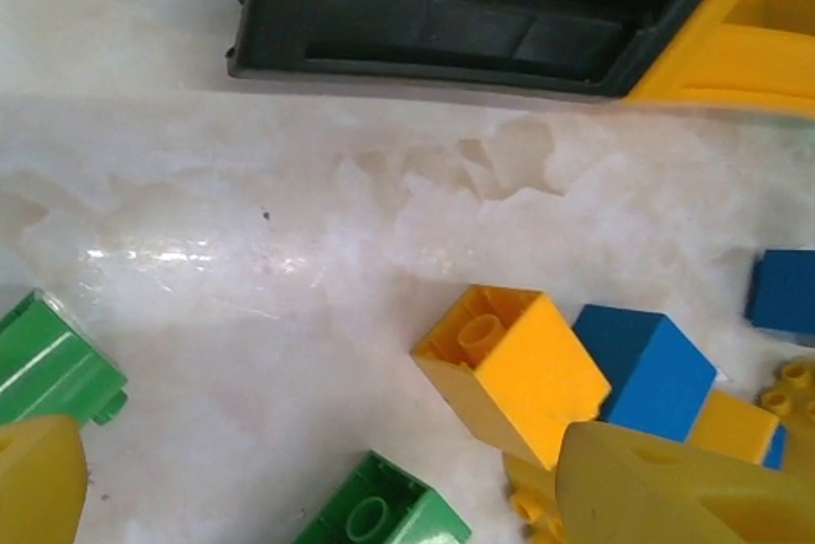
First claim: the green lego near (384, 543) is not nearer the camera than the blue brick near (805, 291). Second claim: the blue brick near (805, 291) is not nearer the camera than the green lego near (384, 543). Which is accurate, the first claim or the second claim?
The second claim.
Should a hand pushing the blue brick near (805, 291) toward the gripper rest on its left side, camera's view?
No.
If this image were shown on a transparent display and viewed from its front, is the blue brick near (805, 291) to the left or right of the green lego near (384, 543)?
Right.
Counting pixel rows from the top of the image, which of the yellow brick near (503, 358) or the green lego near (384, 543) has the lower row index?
The yellow brick.
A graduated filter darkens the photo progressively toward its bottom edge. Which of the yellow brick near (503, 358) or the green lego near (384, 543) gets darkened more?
The green lego.
